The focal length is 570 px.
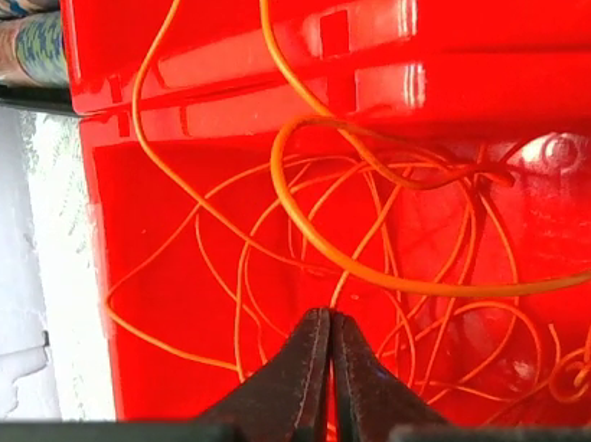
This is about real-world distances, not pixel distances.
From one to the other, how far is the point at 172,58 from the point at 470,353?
0.12m

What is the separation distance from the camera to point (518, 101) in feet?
0.29

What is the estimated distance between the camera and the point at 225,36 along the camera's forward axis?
0.402 feet

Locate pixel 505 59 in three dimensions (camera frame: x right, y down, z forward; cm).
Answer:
(3.2, -2.5, 8.6)

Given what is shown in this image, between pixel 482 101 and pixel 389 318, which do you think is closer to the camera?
pixel 482 101

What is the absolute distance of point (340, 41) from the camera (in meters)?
0.10

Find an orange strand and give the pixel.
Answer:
[363, 272]

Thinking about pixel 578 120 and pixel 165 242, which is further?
pixel 165 242

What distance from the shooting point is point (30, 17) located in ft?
1.06

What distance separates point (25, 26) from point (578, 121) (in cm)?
30.8

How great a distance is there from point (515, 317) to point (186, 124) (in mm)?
105

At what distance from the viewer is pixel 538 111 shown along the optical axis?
0.09 meters

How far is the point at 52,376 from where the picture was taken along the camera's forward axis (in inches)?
21.16

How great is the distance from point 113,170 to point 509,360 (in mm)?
138

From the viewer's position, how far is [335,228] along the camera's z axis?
210mm

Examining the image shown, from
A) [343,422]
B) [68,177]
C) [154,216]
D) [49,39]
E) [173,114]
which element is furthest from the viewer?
[68,177]

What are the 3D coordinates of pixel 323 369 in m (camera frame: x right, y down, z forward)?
(0.005, 0.027, 0.100)

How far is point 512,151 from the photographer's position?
15.5 cm
